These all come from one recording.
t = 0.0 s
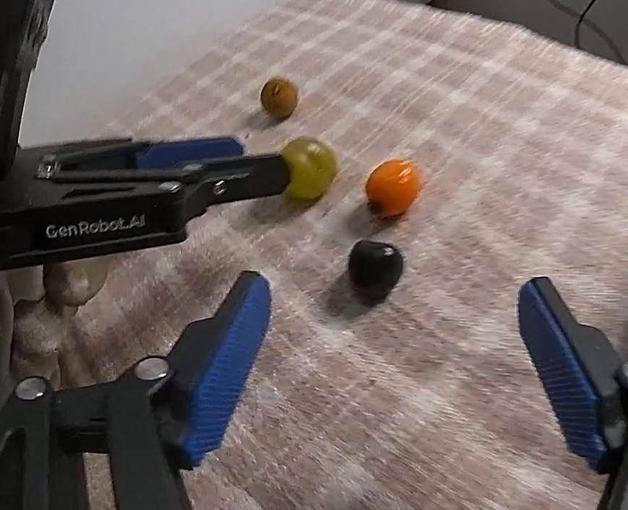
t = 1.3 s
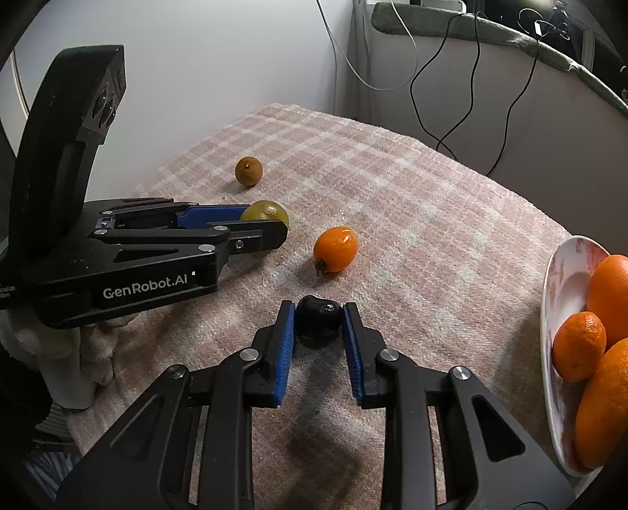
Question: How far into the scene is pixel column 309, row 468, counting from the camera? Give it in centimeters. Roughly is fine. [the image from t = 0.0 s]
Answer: Roughly 15 cm.

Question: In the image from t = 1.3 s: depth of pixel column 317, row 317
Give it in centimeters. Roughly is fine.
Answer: Roughly 11 cm.

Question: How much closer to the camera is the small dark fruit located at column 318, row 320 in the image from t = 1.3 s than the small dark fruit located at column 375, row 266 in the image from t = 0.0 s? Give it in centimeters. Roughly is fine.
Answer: 7 cm.

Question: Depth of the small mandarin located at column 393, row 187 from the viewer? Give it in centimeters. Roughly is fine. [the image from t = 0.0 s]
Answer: Roughly 20 cm.

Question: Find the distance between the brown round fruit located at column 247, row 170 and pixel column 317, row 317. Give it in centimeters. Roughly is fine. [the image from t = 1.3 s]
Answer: Roughly 14 cm.

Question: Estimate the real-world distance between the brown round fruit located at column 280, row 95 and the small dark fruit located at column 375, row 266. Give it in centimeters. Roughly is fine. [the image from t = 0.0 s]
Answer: Roughly 15 cm.

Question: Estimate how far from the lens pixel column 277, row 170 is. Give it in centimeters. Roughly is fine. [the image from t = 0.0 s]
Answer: Roughly 19 cm.

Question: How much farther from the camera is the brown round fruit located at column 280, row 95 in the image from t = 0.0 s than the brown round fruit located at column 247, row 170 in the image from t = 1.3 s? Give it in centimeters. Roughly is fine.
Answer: 7 cm.

